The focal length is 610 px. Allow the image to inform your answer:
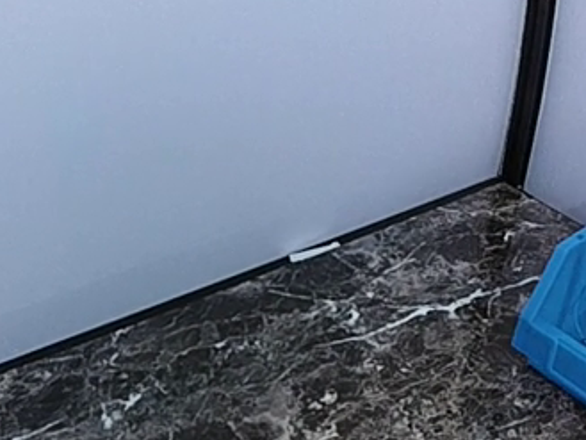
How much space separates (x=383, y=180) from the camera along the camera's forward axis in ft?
2.380

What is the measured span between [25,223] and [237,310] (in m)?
0.211

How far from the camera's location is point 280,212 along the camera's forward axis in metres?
0.647

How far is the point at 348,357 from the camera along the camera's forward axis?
0.517 metres

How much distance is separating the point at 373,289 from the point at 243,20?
284mm

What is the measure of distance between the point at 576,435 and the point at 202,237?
389 mm

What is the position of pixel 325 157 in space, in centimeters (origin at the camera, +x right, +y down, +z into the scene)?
(3.4, -6.6, 65.1)

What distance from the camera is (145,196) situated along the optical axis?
1.761 feet

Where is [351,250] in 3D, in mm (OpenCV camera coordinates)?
(64, 32, 661)

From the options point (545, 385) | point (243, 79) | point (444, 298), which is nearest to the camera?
point (545, 385)

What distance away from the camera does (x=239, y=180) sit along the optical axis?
0.594m

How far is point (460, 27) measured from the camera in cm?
69.8

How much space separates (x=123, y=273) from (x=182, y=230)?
7.0 cm

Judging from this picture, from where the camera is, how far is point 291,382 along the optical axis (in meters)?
0.490

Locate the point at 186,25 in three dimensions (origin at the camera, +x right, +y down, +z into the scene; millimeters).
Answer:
(-85, -164, 491)

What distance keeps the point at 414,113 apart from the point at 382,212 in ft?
0.421

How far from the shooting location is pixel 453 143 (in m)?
0.781

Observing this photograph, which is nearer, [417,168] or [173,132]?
[173,132]

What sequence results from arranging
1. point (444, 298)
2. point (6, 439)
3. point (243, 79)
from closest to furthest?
point (6, 439) < point (243, 79) < point (444, 298)

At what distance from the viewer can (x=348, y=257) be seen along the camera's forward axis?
64.8cm

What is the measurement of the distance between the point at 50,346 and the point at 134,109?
0.233m

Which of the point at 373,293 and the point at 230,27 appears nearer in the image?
the point at 230,27

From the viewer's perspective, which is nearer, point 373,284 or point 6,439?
point 6,439
